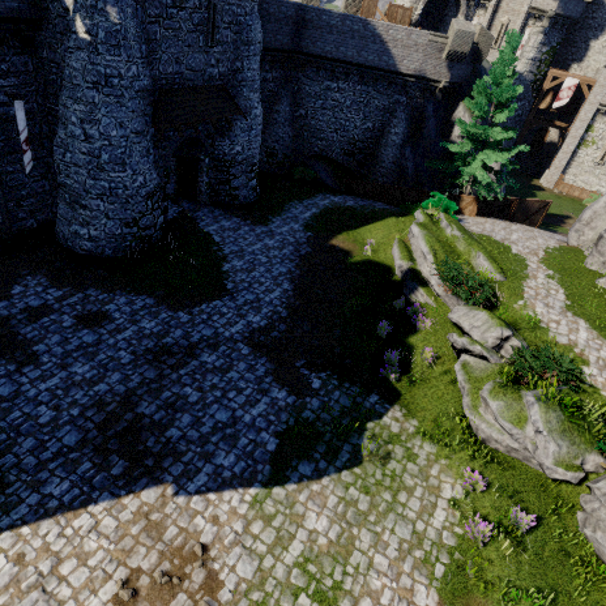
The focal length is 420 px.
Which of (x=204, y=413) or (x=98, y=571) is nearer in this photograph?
(x=98, y=571)

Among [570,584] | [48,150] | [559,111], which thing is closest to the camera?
[570,584]

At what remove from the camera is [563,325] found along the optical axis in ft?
51.9

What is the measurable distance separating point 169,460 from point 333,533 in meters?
4.43

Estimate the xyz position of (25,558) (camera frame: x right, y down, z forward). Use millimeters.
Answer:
(-5644, 5118, 8842)

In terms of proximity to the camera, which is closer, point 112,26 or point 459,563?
point 459,563

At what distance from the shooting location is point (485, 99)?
24093mm

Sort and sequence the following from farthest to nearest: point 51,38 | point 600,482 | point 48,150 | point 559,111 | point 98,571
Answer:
1. point 559,111
2. point 48,150
3. point 51,38
4. point 600,482
5. point 98,571

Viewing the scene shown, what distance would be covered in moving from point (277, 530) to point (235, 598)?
5.21 feet

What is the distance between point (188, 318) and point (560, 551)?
12.9 metres

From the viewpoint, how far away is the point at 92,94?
14.5 meters

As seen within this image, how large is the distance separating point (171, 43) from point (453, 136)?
20566 millimetres

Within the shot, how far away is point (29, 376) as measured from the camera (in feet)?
41.0

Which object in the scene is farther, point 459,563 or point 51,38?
point 51,38

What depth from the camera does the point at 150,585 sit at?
893 centimetres

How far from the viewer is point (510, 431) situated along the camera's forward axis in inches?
475

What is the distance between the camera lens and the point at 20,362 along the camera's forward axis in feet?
42.0

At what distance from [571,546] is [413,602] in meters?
4.35

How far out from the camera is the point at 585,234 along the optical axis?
22763 mm

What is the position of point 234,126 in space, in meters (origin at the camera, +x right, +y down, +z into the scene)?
(-3.72, -9.63, 21.71)

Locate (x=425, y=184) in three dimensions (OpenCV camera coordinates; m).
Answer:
(8.86, -8.74, 29.97)

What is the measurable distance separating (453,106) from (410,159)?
16.8ft

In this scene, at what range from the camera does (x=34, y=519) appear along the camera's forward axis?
9.45 m
